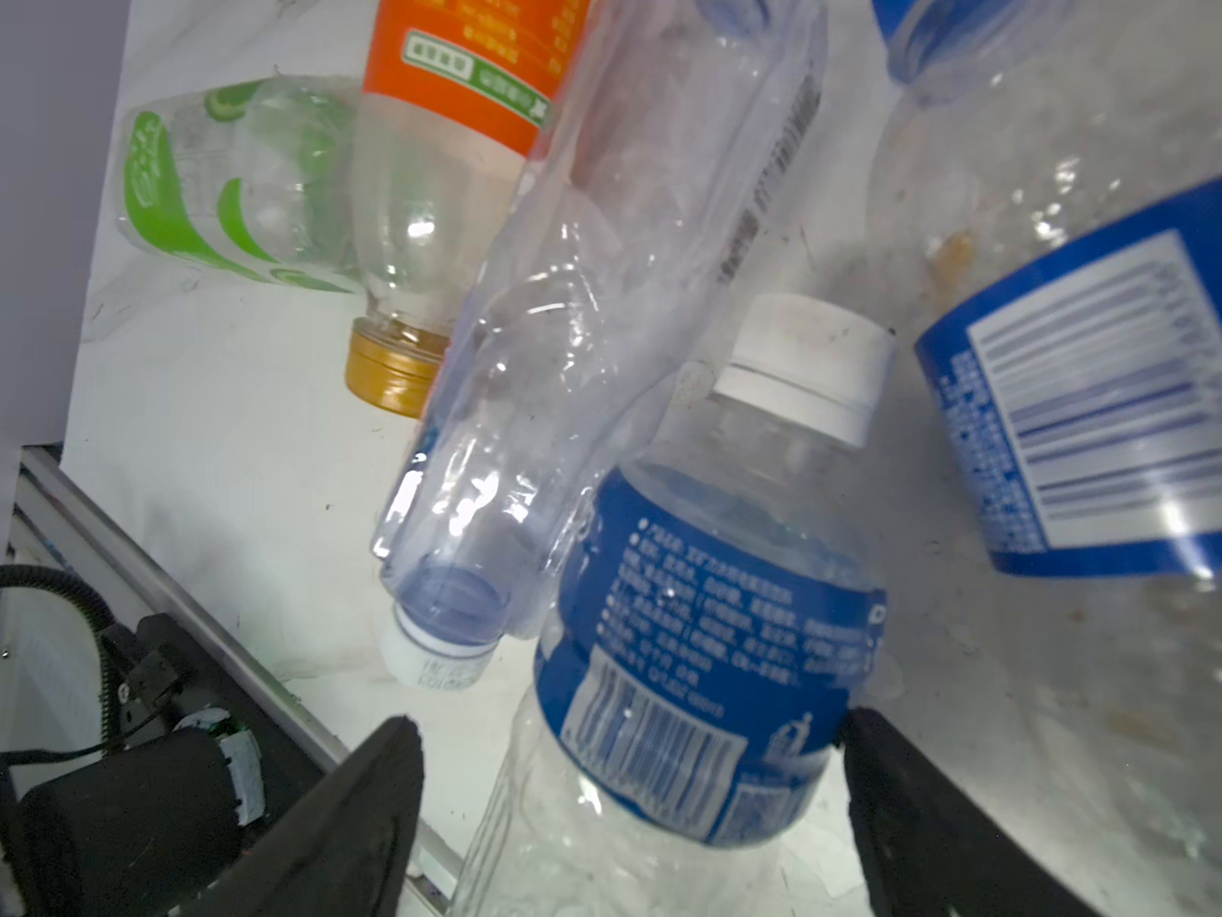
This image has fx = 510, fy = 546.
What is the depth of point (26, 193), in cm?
32.9
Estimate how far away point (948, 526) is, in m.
0.122
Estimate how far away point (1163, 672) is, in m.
0.067
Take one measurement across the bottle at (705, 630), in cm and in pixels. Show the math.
Real size ≈ 5.6 cm
Edge pixels: (562, 580), (858, 684)
Size in pixels = sqrt((858 - 562)^2 + (684 - 580)^2) = 314 px
